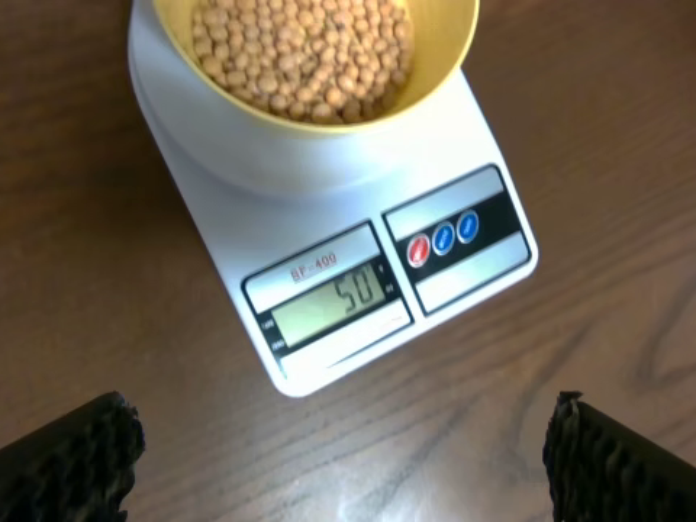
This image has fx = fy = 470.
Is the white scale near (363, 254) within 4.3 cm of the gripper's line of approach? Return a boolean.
true
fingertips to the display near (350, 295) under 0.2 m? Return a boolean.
true
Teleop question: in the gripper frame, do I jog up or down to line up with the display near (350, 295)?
down
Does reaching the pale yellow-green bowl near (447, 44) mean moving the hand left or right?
right
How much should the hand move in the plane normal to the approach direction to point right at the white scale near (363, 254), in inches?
right: 0.3 in, down: 1.0 in
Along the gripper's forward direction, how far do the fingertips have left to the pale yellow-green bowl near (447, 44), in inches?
roughly 5.4 in
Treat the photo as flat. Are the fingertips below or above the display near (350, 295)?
below
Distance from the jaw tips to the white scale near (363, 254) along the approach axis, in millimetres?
roughly 133 mm
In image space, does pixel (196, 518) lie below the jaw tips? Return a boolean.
true
